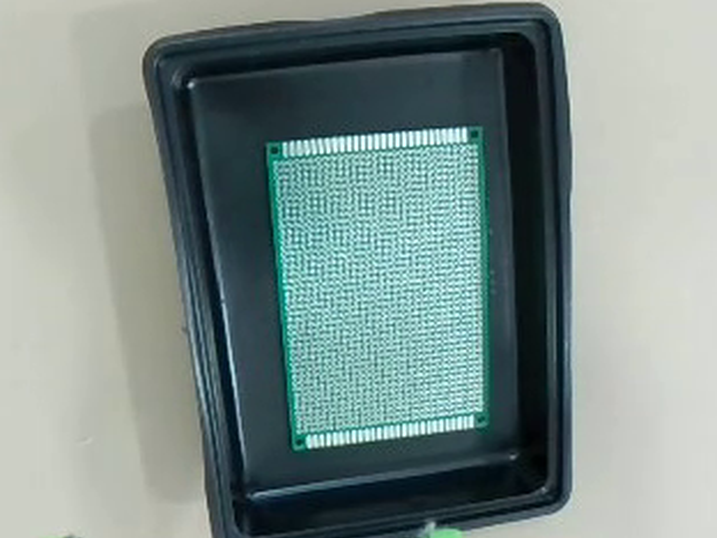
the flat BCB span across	8.0 centimeters
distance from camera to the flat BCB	30.3 centimeters
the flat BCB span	11.8 centimeters
